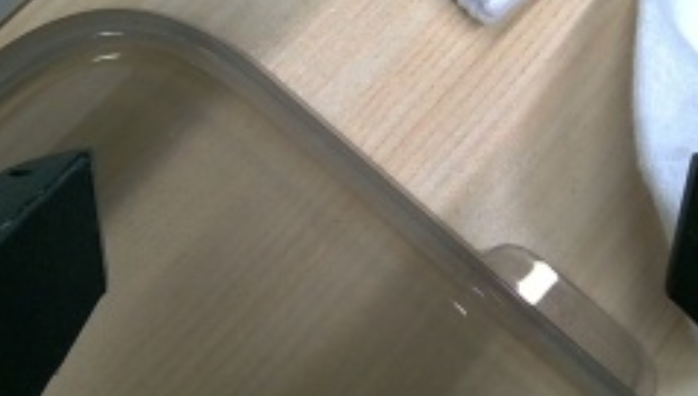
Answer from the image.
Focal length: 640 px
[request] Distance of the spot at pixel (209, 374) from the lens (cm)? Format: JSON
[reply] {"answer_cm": 12.0}
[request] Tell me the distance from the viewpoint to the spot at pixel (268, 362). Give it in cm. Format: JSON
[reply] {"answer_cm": 12.2}
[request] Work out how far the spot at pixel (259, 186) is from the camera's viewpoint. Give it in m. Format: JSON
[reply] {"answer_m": 0.127}
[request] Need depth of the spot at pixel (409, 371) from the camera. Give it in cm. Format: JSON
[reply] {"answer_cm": 12.5}
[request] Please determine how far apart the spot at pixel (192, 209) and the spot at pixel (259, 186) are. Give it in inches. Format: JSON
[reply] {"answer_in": 0.5}
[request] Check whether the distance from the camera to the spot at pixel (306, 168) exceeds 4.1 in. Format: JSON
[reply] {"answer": true}
